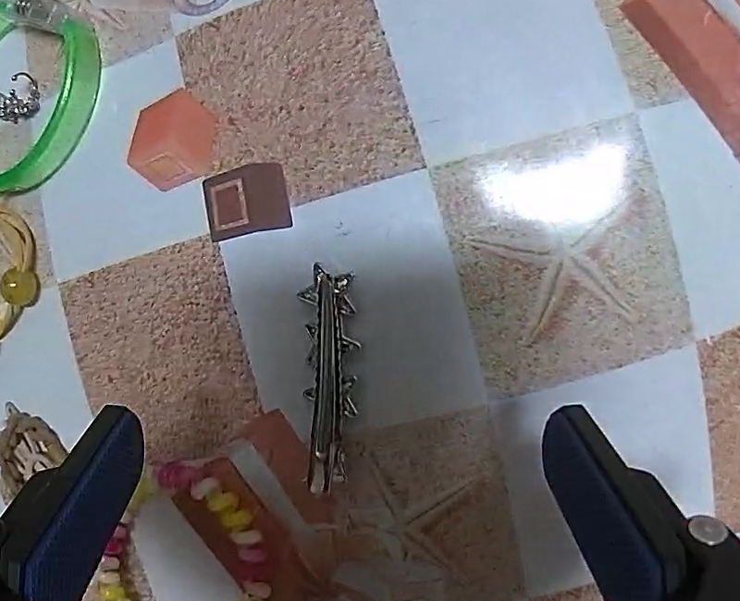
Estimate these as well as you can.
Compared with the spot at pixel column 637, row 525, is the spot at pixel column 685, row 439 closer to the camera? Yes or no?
no
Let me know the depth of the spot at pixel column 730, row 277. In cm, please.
13.9 centimetres
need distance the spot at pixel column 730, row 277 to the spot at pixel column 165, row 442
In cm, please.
17.8 centimetres
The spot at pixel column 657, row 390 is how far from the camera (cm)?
14.5 centimetres
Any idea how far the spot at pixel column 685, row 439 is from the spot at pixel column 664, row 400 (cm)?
1.5 centimetres
